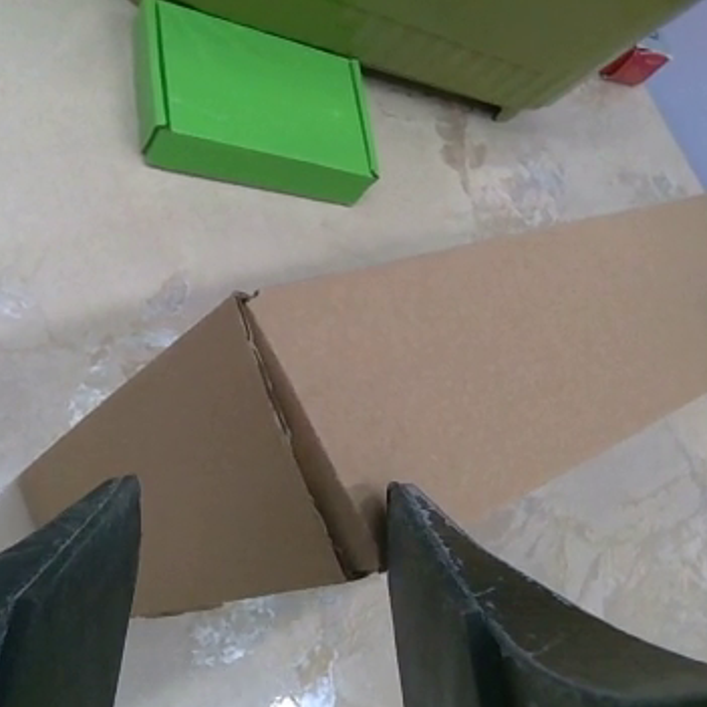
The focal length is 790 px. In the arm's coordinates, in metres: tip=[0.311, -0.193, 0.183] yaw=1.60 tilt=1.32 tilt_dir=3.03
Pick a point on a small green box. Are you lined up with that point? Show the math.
Small green box: pixel (242, 105)
Where the gripper would land if lowered vertically: (44, 613)
Gap right in the image ≈ 0.058 m
Gap up in the image ≈ 0.247 m
Image right, in the arm's axes = (cos(yaw), sin(yaw)) = (cos(1.60), sin(1.60)) = (-0.029, 1.000)
Image up, in the arm's axes = (-sin(yaw), cos(yaw)) = (-1.000, -0.029)
Move = gap right · image right + gap up · image up = 0.058 · (-0.029, 1.000) + 0.247 · (-1.000, -0.029) = (-0.249, 0.051) m
New position = tip + move = (0.311, -0.193) + (-0.249, 0.051) = (0.062, -0.142) m
Distance to move = √((-0.249)² + 0.051²) = 0.254 m
Lined up (within 0.02 m)? 0.254 ≥ 0.02, so no
